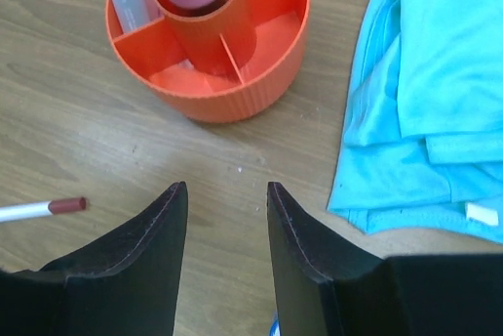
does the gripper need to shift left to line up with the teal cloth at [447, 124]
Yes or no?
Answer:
No
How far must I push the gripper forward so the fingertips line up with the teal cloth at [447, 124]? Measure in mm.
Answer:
Close to 124 mm.
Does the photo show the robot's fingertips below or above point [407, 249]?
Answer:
The robot's fingertips appear above point [407, 249] in the photo.
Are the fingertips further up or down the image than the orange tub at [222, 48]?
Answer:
The fingertips are further down in the image.
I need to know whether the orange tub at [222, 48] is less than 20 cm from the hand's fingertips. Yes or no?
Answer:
Yes
